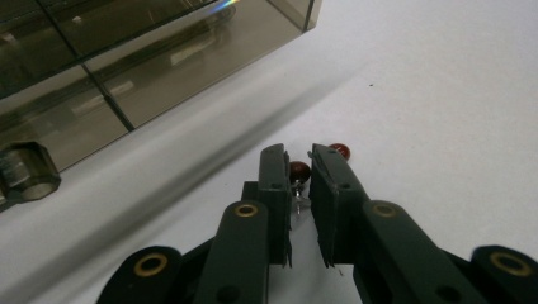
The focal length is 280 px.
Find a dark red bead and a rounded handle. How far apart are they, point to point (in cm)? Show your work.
Dark red bead: at (300, 171), depth ≈ 9.5 cm
Rounded handle: at (29, 174), depth ≈ 5.9 cm
Difference across the image ≈ 6.3 cm
Depth difference = 9.5 − 5.9 = 3.6 cm
Straight-line distance = √(difference across the image² + depth difference²) = √(6.3² + 3.6²) = 7.3 cm
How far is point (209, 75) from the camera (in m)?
0.089
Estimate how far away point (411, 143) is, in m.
0.126
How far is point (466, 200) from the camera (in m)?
0.114
